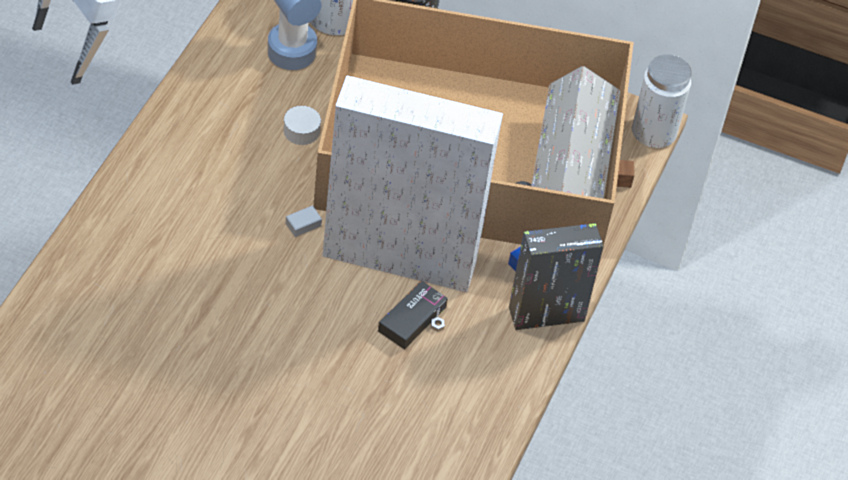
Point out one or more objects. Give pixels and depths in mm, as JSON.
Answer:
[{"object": "cap", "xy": [302, 125], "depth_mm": 3092}, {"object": "box", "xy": [577, 134], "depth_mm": 3018}]

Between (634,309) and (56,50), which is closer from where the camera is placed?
(634,309)

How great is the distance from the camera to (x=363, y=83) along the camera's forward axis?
2.771 metres

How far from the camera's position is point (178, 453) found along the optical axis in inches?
109.09

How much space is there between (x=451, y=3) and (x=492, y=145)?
1077 millimetres

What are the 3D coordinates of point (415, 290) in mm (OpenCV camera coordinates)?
(-11, 67, 2934)

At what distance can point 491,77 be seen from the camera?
3.211 metres

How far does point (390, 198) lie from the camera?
285.6 cm

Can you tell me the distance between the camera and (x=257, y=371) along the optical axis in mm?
2859

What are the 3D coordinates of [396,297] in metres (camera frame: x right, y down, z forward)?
(-0.037, 0.077, 2.953)

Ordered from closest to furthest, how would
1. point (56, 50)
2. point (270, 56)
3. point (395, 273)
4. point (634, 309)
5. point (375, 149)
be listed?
point (375, 149), point (395, 273), point (270, 56), point (634, 309), point (56, 50)

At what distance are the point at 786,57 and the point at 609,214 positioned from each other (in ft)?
4.730

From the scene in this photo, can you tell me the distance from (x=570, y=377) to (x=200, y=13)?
1075 mm

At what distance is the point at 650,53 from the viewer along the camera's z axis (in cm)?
365.9

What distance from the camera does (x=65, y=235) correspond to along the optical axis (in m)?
2.967

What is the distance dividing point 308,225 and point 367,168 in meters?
0.207

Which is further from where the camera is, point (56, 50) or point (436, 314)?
point (56, 50)

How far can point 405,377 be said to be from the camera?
113.14 inches
